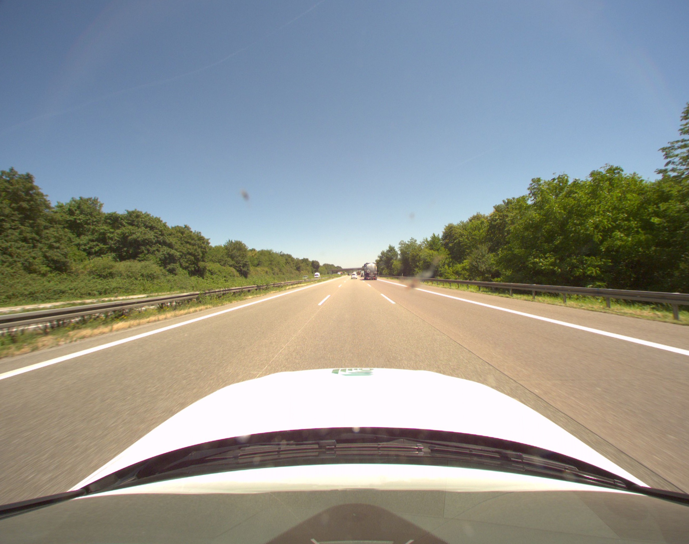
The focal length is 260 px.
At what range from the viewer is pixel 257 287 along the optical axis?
21.7 m

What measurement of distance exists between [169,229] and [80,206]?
1378 cm

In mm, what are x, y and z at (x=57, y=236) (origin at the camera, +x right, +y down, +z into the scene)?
(-33715, -3867, 29790)

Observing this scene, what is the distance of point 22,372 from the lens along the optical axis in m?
4.27

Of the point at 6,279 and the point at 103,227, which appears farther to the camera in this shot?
the point at 103,227

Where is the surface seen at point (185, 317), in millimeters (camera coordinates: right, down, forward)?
(-6241, 1754, 9792)

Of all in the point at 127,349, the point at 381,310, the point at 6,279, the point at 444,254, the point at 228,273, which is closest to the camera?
the point at 127,349

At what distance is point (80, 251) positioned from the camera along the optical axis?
32.7 metres

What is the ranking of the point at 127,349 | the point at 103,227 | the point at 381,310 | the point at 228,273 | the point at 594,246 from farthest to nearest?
the point at 228,273, the point at 103,227, the point at 594,246, the point at 381,310, the point at 127,349

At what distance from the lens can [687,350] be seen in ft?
15.9

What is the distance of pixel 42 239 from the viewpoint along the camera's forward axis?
29.4m

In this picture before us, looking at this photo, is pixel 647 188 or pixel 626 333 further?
pixel 647 188

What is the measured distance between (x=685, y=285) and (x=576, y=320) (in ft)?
43.4

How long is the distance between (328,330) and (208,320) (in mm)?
4767

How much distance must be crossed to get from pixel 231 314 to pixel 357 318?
17.4ft

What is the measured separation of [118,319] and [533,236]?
23025mm

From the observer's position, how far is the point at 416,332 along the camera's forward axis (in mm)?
6528

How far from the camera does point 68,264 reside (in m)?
29.5

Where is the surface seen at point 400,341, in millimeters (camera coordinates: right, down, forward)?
(1129, 1540, 5642)

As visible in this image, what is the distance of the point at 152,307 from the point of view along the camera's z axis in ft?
35.1

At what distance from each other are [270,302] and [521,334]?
1186 cm

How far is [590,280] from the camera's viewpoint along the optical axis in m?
15.3

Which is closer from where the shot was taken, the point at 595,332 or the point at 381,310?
the point at 595,332
